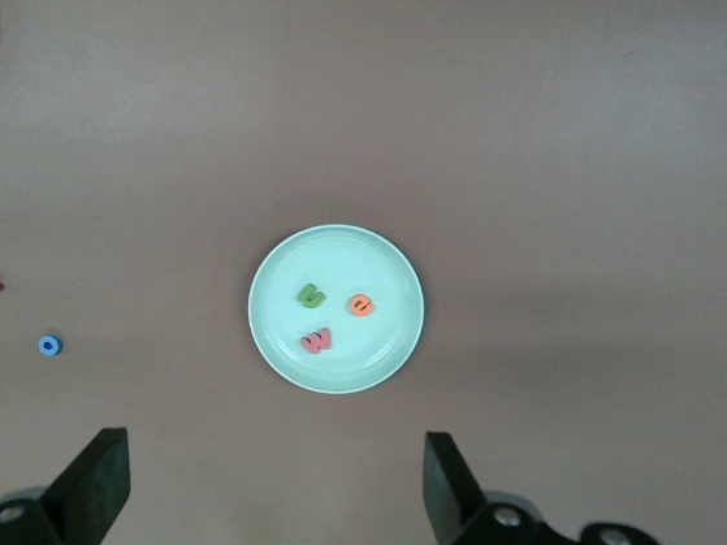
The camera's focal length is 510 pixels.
### How big is the sideways gap from the hand to the round mid-blue plate at (343, 260), and which way? Tell me briefly.
4.9cm right, roughly.

### The round mid-blue plate at (343, 260): still ahead of the fingertips after they advance 22cm in the direction they face? Yes or no?
yes

### Up or down, in the image from the gripper's camera, to point the fingers at the round mid-blue plate at (343, 260)? Tell me briefly.
Up, toward the round mid-blue plate at (343, 260).

